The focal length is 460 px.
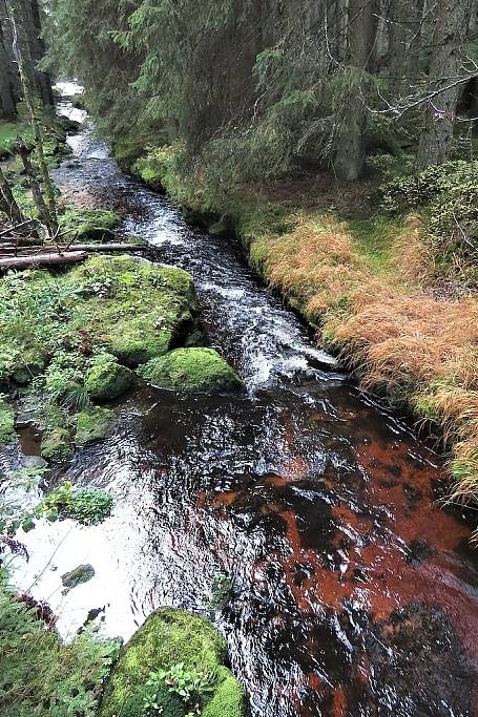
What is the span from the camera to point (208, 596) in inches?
160

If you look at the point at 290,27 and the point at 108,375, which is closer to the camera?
the point at 108,375

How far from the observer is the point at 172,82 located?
10.6m

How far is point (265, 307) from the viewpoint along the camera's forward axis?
8.83 metres

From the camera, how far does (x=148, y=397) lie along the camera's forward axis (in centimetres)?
659

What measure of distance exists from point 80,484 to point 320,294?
4.93 meters

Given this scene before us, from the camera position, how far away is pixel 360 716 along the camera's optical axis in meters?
3.28

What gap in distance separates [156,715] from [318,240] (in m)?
7.91

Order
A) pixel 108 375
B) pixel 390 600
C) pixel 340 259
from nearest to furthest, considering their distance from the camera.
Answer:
pixel 390 600 → pixel 108 375 → pixel 340 259

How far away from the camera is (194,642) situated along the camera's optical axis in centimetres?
343

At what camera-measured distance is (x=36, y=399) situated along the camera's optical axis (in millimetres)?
6363

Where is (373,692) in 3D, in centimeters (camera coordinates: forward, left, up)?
(341, -99, -246)

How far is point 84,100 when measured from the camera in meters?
19.5

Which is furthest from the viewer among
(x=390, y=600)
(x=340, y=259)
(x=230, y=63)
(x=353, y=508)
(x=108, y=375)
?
(x=230, y=63)

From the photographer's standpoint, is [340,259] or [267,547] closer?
[267,547]

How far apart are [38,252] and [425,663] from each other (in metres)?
9.12

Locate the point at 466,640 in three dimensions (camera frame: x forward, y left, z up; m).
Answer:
(3.69, -1.84, -2.28)

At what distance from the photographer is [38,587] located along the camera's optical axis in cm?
418

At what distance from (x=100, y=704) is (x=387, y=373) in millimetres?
4913

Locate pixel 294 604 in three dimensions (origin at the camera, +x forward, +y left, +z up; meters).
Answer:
(3.99, -0.48, -2.11)

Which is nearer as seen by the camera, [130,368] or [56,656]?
[56,656]

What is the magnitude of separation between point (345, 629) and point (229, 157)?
9470mm

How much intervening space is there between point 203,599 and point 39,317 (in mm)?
5201
